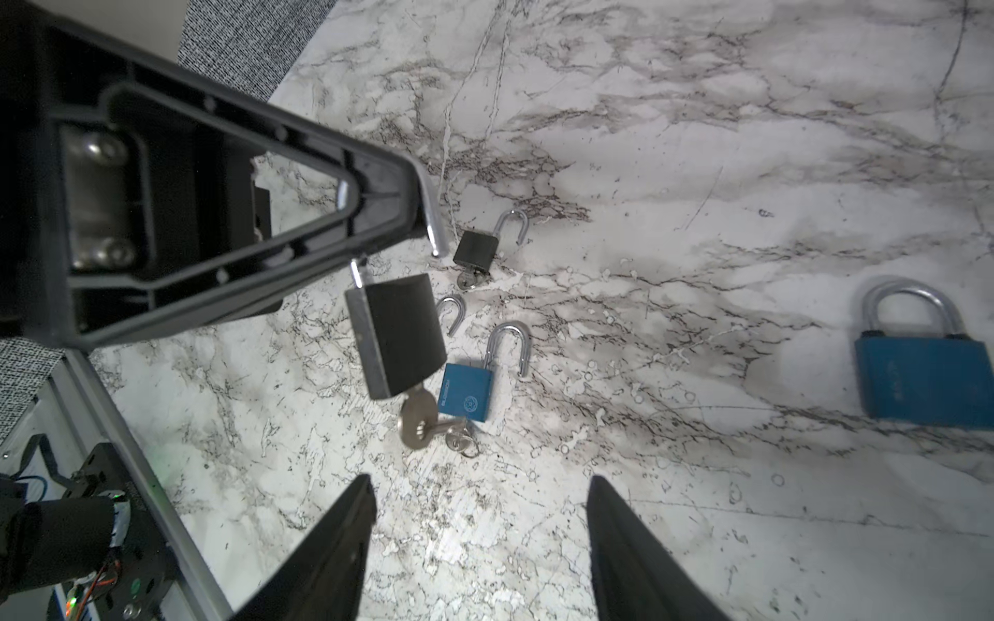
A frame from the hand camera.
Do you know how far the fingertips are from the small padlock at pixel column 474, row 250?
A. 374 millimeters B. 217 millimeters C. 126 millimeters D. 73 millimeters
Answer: B
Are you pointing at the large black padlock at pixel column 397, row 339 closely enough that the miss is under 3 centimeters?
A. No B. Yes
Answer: A
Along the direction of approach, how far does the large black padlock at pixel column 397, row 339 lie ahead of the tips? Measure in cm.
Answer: 1.6 centimeters
